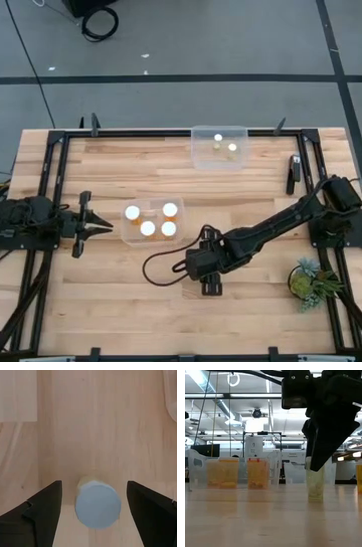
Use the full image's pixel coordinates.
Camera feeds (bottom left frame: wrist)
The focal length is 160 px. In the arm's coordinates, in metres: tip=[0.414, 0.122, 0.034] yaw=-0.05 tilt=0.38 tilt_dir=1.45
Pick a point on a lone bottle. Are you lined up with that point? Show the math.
Lone bottle: pixel (97, 503)
Spot straight below the gripper: (97, 486)
Gap right in the image ~ -0.003 m
Gap up in the image ~ -0.006 m
Image right, in the arm's axes = (cos(yaw), sin(yaw)) = (cos(-0.05), sin(-0.05)) = (0.999, -0.050)
Image up, in the arm's axes = (-sin(yaw), cos(yaw)) = (0.050, 0.999)
Move = gap right * image right + gap up * image up = -0.003 * (0.999, -0.050) + (-0.006) * (0.050, 0.999) = (-0.003, -0.006) m
New position = tip + move = (0.414, 0.122) + (-0.003, -0.006) = (0.411, 0.116) m
Distance to move = sqrt((-0.003)**2 + (-0.006)**2) = 0.007 m
Lined up (within 0.02 m)? 0.007 < 0.02, so yes
